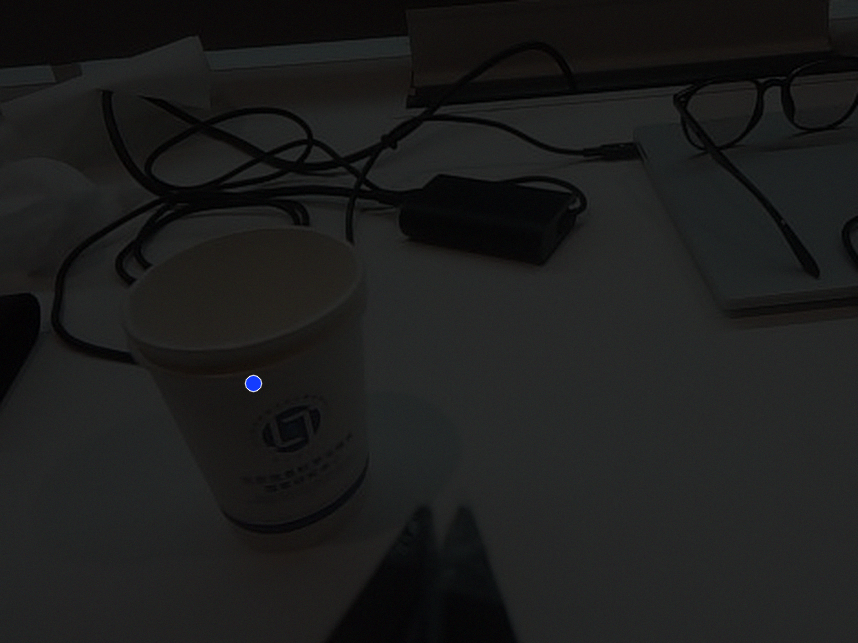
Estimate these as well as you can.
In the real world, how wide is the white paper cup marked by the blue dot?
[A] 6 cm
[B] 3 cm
A
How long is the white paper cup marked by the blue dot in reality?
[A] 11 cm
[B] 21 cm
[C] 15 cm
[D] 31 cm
A
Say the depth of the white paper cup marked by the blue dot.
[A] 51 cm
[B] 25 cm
B
